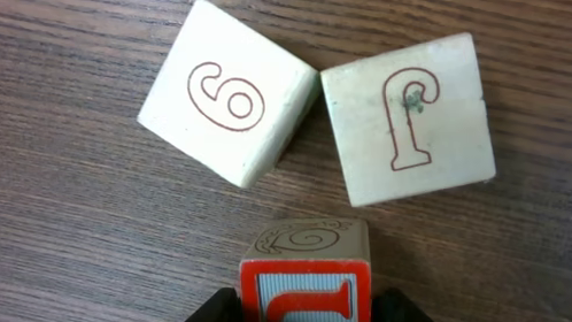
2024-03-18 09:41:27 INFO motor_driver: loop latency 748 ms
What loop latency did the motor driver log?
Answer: 748 ms
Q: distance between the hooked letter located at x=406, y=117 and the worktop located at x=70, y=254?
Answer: 5 inches
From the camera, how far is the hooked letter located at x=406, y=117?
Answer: 3 inches
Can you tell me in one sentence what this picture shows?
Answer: Three pale cubes with printed characters are on or near a dark wood-grain surface, with the dark tips of a gripper at the bottom edge.
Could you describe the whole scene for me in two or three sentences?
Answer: Two pale cubes with reddish-brown outlined characters sit close together on a dark wood-grain surface. Nearer the camera is a third cube with a bold red frame and a red character on its front face. Dark gripper tips are visible on either side of that nearest cube.
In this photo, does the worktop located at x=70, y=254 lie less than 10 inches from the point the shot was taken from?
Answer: yes
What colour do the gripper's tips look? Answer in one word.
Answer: Black
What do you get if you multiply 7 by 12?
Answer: Multiplying 7 by 12 gives 84.
